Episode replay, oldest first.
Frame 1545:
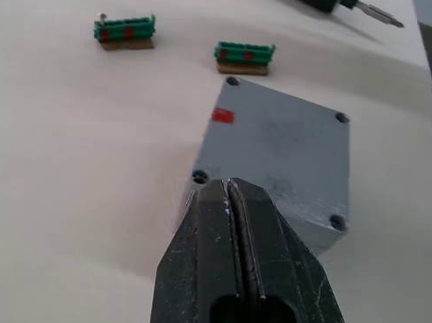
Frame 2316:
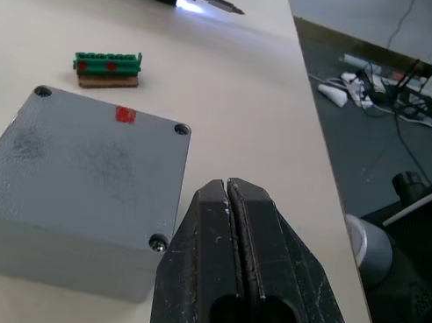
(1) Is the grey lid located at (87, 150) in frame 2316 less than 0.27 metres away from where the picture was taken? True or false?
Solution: true
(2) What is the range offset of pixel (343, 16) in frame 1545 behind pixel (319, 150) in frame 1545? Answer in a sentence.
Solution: The distance from the camera to pixel (343, 16) in frame 1545 exceeds that to pixel (319, 150) in frame 1545 by 0.176 metres.
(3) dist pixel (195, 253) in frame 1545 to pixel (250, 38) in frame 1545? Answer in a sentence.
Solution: The estimated distance from pixel (250, 38) in frame 1545 to pixel (195, 253) in frame 1545 is 0.258 metres.
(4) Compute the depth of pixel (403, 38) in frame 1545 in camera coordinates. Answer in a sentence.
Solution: The camera sees pixel (403, 38) in frame 1545 at a depth of 0.343 metres.
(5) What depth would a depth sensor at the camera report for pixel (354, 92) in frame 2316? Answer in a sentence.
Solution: Pixel (354, 92) in frame 2316 is at a depth of 1.512 metres.
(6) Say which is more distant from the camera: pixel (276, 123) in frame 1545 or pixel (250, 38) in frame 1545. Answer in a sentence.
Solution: Comparing pixel (276, 123) in frame 1545 with pixel (250, 38) in frame 1545, the object at greater depth is pixel (250, 38) in frame 1545.
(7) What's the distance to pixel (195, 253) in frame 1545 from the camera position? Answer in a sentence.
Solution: Pixel (195, 253) in frame 1545 appears at a camera distance of 0.064 metres.
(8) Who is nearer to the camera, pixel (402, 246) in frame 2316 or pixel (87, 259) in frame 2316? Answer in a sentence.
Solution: Between pixel (402, 246) in frame 2316 and pixel (87, 259) in frame 2316, the one closer to the camera is pixel (87, 259) in frame 2316.
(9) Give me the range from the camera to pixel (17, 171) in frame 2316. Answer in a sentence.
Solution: In camera coordinates, pixel (17, 171) in frame 2316 has a depth of 0.117 metres.
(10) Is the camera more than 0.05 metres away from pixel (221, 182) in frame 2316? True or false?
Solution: true
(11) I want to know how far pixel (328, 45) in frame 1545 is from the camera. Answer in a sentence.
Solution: Pixel (328, 45) in frame 1545 has a depth from the camera of 0.310 metres.
